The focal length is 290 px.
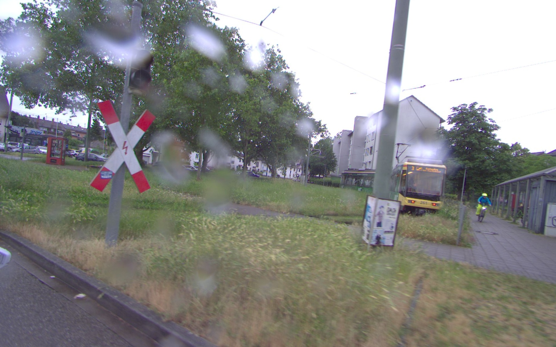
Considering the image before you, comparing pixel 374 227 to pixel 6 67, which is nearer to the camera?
pixel 374 227

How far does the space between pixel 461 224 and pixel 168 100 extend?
1838 centimetres

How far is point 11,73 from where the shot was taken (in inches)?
798

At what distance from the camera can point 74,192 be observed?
8.45 metres

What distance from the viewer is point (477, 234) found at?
37.2ft

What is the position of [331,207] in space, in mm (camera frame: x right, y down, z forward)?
(2403, 1169, 13090)

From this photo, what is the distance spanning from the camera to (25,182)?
8.06 meters

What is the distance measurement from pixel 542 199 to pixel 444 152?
27522 millimetres

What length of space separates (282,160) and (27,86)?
85.0 feet

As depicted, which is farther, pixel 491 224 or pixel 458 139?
pixel 458 139

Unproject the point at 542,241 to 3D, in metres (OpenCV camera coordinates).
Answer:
(9.61, 2.11, 10.44)

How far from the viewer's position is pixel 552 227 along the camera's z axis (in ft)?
40.0

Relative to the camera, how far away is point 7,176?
826cm

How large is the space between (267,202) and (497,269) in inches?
321

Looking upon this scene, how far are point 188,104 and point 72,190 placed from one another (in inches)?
423

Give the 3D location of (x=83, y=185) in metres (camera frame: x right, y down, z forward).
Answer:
(-6.15, 0.14, 8.99)

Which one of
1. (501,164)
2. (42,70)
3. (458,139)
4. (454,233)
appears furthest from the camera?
(458,139)

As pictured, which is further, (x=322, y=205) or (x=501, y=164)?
(x=501, y=164)

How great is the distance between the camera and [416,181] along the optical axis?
21632mm

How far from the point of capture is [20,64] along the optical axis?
22.4 metres

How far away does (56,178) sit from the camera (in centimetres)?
969

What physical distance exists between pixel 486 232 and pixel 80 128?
1402cm

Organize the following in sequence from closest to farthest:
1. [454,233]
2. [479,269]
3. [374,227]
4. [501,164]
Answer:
[374,227] → [479,269] → [454,233] → [501,164]
